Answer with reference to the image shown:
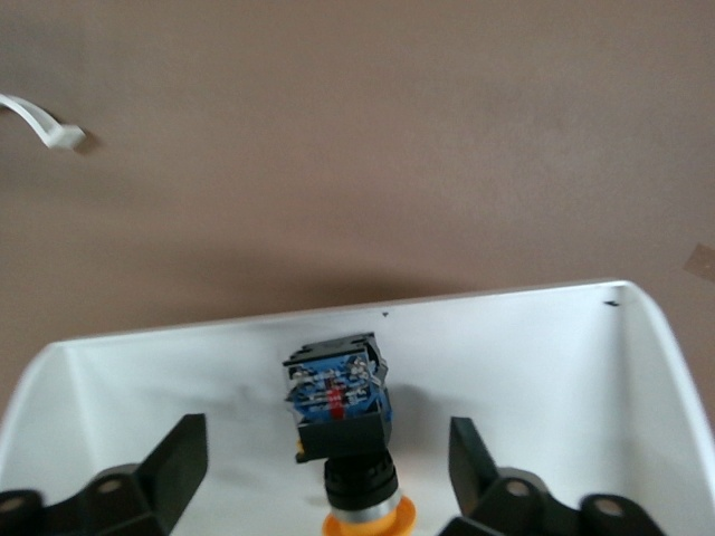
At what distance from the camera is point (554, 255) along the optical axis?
0.371 m

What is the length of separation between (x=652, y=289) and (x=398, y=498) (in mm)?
307

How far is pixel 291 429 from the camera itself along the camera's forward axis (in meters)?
0.211

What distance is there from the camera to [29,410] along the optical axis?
0.182 metres

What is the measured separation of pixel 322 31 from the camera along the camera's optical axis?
36.3 centimetres

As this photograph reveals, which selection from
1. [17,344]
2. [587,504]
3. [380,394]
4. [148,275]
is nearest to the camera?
[587,504]

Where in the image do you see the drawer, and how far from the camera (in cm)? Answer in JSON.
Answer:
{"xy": [503, 299], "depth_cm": 18.3}

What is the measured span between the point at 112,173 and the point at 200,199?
90mm

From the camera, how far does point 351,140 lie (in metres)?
0.374

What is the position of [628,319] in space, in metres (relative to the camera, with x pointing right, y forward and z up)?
(0.114, 0.182, -0.021)

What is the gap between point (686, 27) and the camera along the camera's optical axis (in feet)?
1.090

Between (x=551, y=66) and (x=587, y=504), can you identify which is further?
(x=551, y=66)

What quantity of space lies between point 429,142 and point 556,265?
0.152 metres

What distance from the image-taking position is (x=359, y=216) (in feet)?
1.260

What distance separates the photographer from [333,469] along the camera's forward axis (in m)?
0.181

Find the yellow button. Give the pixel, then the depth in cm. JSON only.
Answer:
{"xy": [341, 413], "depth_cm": 17.8}

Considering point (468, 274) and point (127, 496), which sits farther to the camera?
point (468, 274)

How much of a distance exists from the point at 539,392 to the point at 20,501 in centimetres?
18.9

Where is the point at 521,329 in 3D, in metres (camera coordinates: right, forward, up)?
(0.070, 0.189, -0.026)
